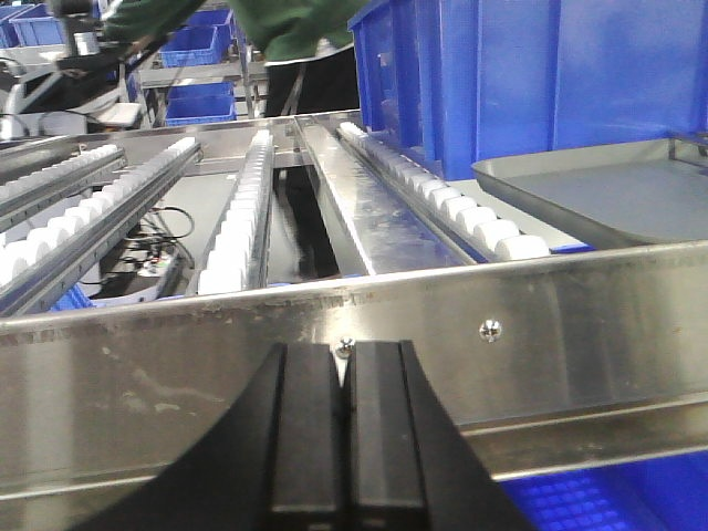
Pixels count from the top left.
The point at [523, 252] lies at roughly 295 millimetres from the camera.
In camera coordinates, the point at [516, 330] has a depth of 215 millimetres.
In this image, the depth of the point at [479, 115] is roughly 444 millimetres.
The distance from the point at [682, 51] to the point at [202, 142] is 864 millimetres.
